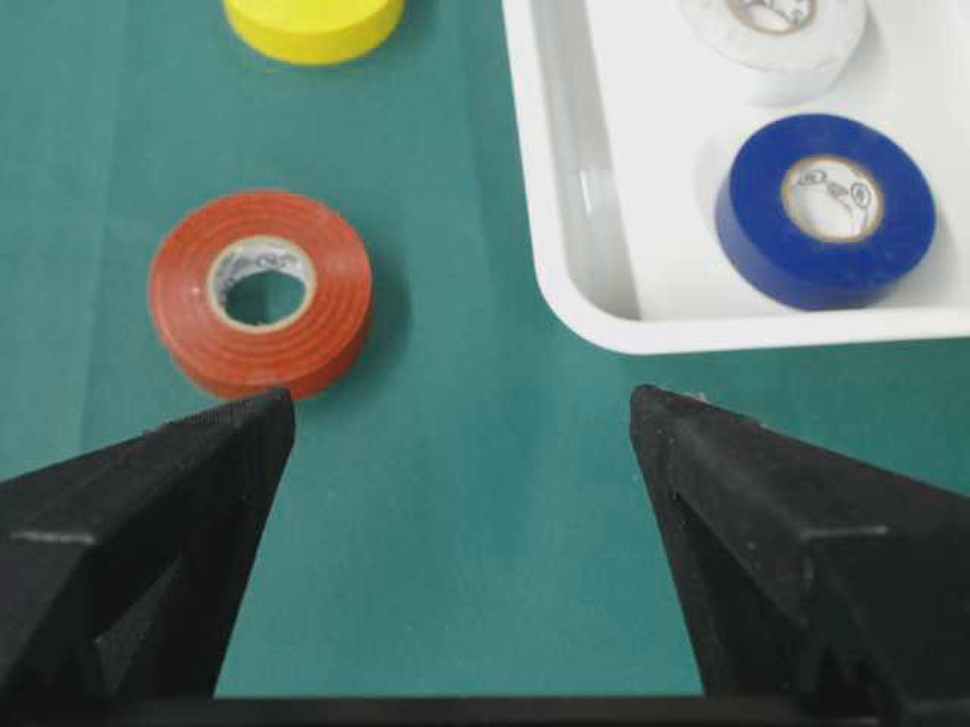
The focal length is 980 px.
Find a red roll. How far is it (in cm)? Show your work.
Location: (197, 303)
Edges: (149, 295), (372, 295)
Apparent size = 372 - 149 = 223 px
True size ~ 7.2 cm
Distance = focal length * true size / apparent size = 980 * 7.2 / 223 = 31.6 cm
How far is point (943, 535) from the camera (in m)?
0.09
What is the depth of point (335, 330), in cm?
31.9
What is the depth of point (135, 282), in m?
0.34
